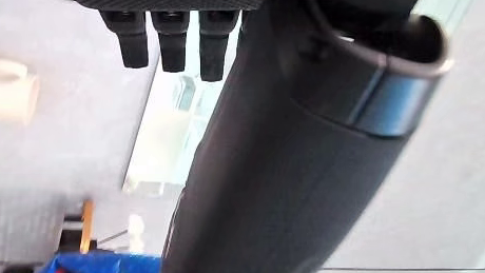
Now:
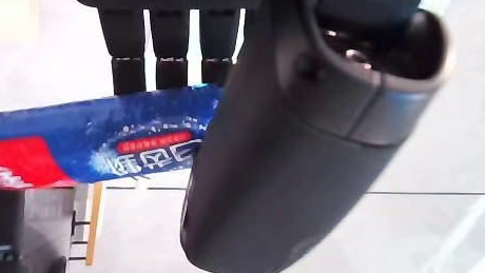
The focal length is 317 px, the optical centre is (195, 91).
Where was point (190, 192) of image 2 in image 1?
on the gripper
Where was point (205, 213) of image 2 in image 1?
on the gripper
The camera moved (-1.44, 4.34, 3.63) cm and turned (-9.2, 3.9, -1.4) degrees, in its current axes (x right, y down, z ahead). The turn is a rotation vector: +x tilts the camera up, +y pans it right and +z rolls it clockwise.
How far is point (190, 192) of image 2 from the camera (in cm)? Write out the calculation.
Same point in image 1: it moves with the camera, so can't triangulate
Depth ≈ 7.6 cm
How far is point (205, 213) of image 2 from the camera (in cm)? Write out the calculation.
Same point in image 1: it moves with the camera, so can't triangulate
Depth ≈ 8.4 cm
